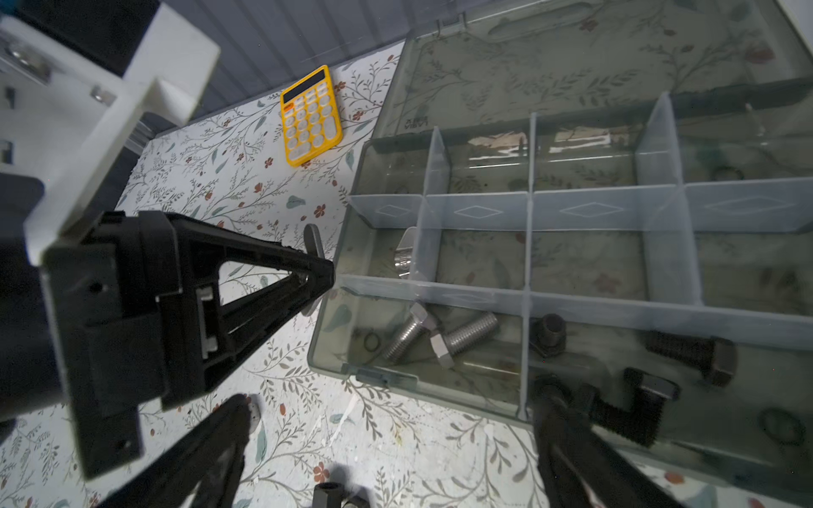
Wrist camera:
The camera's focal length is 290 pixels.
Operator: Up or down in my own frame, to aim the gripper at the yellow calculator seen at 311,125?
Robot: up
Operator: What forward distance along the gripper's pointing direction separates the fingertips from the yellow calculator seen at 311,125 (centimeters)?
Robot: approx. 35.1cm
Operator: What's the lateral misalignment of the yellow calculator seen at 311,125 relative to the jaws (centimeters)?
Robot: 10.3cm left
